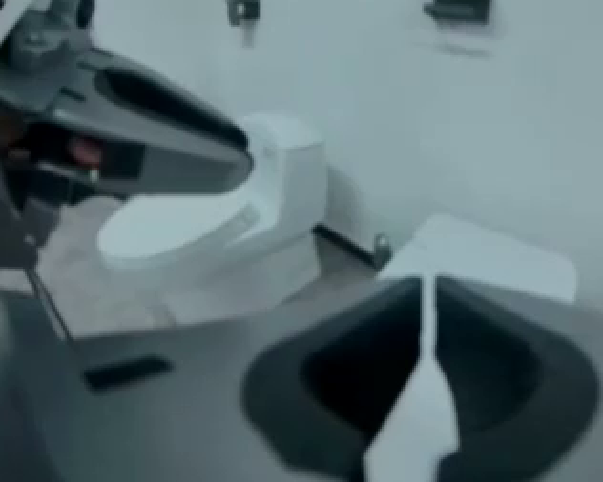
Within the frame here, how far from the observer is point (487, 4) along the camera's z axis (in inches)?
16.64

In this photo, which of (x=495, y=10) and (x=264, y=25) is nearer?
(x=495, y=10)

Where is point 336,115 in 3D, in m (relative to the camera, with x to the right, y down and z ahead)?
(0.112, -0.473, 1.042)

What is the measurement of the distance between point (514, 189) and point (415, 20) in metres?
0.584

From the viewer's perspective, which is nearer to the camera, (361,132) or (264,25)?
(361,132)

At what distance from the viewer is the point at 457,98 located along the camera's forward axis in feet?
2.054

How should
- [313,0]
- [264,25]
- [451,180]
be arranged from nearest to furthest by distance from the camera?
[451,180] < [313,0] < [264,25]

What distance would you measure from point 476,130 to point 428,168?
21.4cm

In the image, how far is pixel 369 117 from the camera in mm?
915

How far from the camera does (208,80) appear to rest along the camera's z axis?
1925mm

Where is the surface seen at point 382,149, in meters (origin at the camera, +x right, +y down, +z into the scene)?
(0.267, -0.309, 0.936)

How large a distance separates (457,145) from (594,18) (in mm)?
509

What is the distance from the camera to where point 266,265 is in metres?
1.133

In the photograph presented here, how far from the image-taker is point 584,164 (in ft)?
1.445

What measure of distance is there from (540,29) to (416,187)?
24.64 inches

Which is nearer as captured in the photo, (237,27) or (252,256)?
(252,256)

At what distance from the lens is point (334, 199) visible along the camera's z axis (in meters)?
1.290

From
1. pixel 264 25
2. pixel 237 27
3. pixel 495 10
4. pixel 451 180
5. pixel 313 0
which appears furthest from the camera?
pixel 237 27

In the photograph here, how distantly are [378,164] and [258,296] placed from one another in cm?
65.7

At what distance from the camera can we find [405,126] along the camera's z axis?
814 mm

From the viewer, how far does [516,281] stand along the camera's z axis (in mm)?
522

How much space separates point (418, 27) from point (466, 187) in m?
0.511

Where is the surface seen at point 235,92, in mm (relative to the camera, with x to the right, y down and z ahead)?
(-443, -834, 1641)
